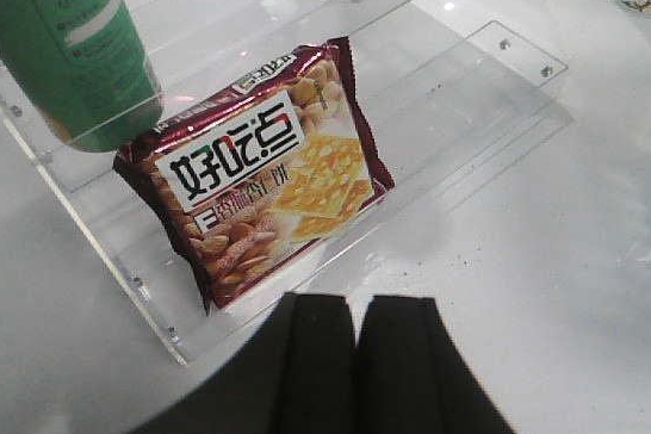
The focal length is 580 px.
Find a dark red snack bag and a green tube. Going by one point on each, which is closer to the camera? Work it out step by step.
Dark red snack bag: pixel (262, 177), depth ≈ 33.3 cm
Green tube: pixel (67, 42), depth ≈ 27.2 cm
Depths: 27.2 < 33.3
Closer to the camera: green tube
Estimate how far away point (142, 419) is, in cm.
34.5
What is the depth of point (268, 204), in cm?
34.4
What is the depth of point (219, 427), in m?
0.073
